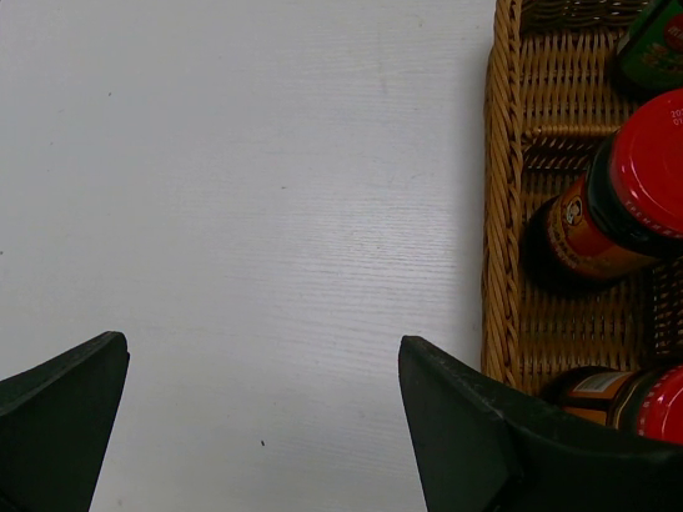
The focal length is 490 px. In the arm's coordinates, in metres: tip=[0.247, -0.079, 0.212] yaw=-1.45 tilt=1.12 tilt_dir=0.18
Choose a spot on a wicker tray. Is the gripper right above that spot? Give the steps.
Wicker tray: pixel (555, 105)
Where the gripper would land: (311, 379)
Gap right in the image ≈ 0.179 m
Gap up in the image ≈ 0.190 m
Image right, in the arm's axes = (cos(yaw), sin(yaw)) = (cos(-1.45), sin(-1.45)) = (0.121, -0.993)
Image up, in the arm's axes = (-sin(yaw), cos(yaw)) = (0.993, 0.121)
Move = gap right × image right + gap up × image up = 0.179 × (0.121, -0.993) + 0.190 × (0.993, 0.121) = (0.210, -0.155) m
Goal = tip + move = (0.247, -0.079) + (0.210, -0.155) = (0.457, -0.234) m
Length of the move = √(0.210² + (-0.155)²) = 0.261 m
Lined up (within 0.02 m)? 0.261 ≥ 0.02, so no
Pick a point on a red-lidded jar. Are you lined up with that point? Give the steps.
Red-lidded jar: pixel (618, 222)
Where the gripper would land: (311, 379)
Gap right in the image ≈ 0.147 m
Gap up in the image ≈ 0.061 m
Image right, in the arm's axes = (cos(yaw), sin(yaw)) = (cos(-1.45), sin(-1.45)) = (0.121, -0.993)
Image up, in the arm's axes = (-sin(yaw), cos(yaw)) = (0.993, 0.121)
Move = gap right × image right + gap up × image up = 0.147 × (0.121, -0.993) + 0.061 × (0.993, 0.121) = (0.078, -0.139) m
Goal = tip + move = (0.247, -0.079) + (0.078, -0.139) = (0.325, -0.218) m
Length of the move = √(0.078² + (-0.139)²) = 0.159 m
Lined up (within 0.02 m)? 0.159 ≥ 0.02, so no
